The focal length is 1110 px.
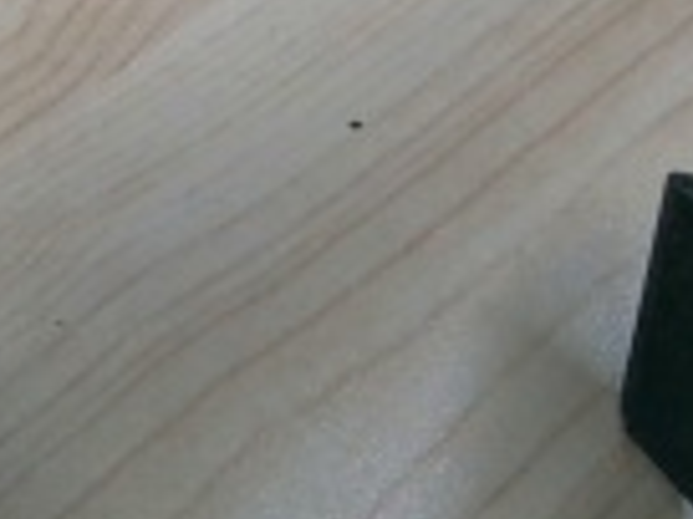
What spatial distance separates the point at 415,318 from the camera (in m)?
0.110

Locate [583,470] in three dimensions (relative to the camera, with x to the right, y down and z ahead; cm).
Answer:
(2.1, 1.9, 10.6)

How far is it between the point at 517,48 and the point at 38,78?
52 millimetres

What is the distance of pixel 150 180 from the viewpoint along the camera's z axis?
0.110 meters

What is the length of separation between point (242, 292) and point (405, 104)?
28mm

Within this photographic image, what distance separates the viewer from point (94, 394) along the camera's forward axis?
10.0 cm

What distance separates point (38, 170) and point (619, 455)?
6.1 cm

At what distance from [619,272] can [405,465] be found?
0.099 ft

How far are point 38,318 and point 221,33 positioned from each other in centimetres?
3.8

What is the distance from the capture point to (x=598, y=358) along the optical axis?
112 mm

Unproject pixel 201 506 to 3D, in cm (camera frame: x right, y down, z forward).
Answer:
(-1.3, 2.2, 9.8)

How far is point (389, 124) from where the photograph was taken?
0.118m

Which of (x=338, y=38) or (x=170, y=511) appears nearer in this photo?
(x=170, y=511)

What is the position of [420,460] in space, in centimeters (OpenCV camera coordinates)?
(0.6, 1.8, 10.4)

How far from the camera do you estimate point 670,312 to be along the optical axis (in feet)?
0.297

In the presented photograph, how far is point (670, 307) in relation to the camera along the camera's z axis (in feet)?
0.297

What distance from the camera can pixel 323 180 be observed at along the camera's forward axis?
0.114 meters

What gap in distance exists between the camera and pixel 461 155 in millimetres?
118
